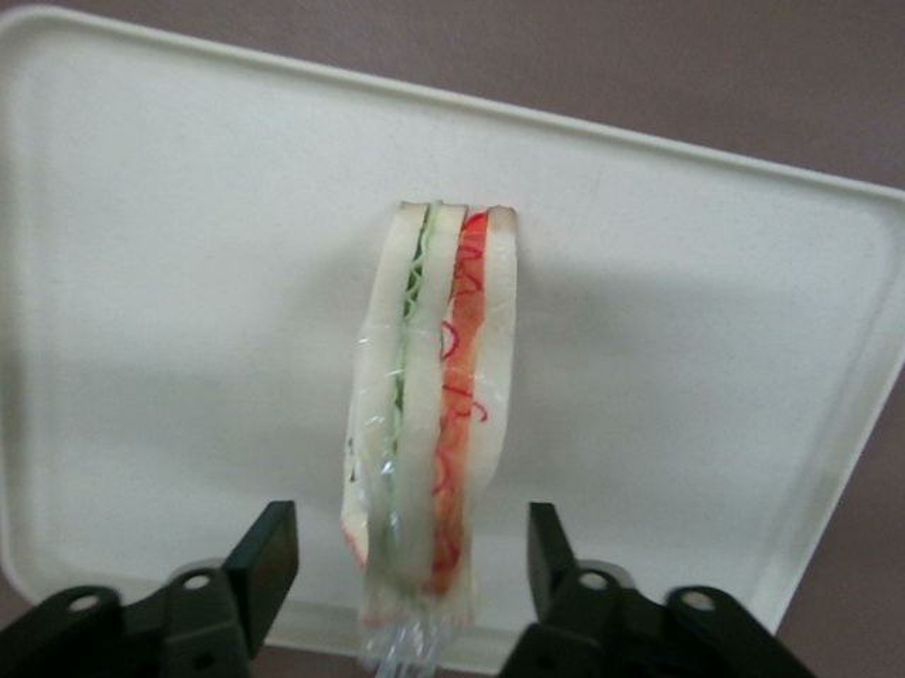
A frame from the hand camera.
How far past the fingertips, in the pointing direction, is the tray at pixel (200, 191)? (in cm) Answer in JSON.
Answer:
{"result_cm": 7.0}
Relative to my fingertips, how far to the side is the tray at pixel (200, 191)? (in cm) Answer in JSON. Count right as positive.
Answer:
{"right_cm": -8.8}
